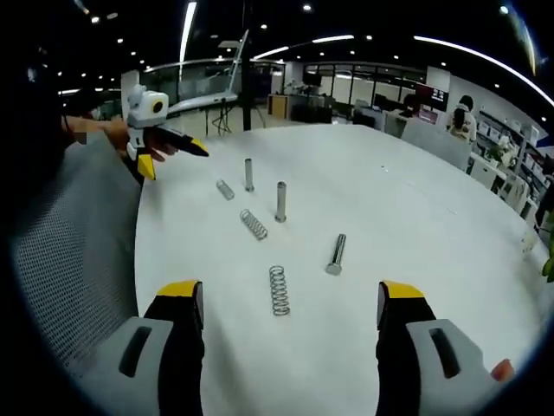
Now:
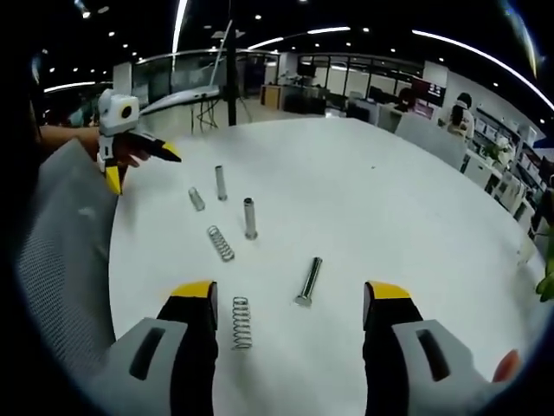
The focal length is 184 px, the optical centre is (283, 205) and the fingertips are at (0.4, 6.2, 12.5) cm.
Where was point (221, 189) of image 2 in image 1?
[249, 180]
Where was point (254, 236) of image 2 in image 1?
[284, 219]
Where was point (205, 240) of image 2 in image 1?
[238, 223]
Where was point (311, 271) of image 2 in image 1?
[339, 244]
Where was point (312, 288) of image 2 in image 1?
[341, 258]
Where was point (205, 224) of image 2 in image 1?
[237, 209]
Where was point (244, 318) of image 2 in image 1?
[280, 286]
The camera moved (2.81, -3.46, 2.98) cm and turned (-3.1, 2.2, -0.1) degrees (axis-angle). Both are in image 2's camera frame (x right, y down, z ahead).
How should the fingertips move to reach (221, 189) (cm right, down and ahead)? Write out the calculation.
Same point in image 1: (249, 180)
Lens distortion: too large to triangulate
Depth ≈ 27.8 cm
Right of the camera ≈ -9.8 cm
Down from the camera ≈ -2.6 cm
From the fingertips = (right, down, depth) - fingertips = (-9.8, -2.6, 27.8) - (0.4, 6.2, 12.5) = (-10.2, -8.8, 15.3) cm
If I closed now, would that point be between the fingertips? no
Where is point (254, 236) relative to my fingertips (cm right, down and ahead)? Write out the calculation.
Same point in image 1: (284, 219)
Lens distortion: small
With the camera's turn undone = (284, 219) rotated by (3.1, -2.2, 0.1) degrees = (277, 209)
Parallax in y = 209 - 236 = -27 px
Pixels from centre = 209 - 205 = 4 px
Depth = (focal length * move down - pixels from centre * move ahead) / parallax = (184 * (-3.46) - 4 * 2.98) / (-27) = (-636.64 - 11.92) / (-27) = -648.56 / (-27) = 24.0 cm
Right of the camera = (x - centre x) * depth / focal length = (254 - 283) * 24.0 / 184 = -3.8 cm
Down from the camera = (y - centre y) * depth / focal length = (236 - 205) * 24.0 / 184 = 4.0 cm
From the fingertips = (right, down, depth) - fingertips = (-3.8, 4.0, 24.0) - (0.4, 6.2, 12.5) = (-4.2, -2.2, 11.5) cm
If I closed now, would that point be between the fingertips? no
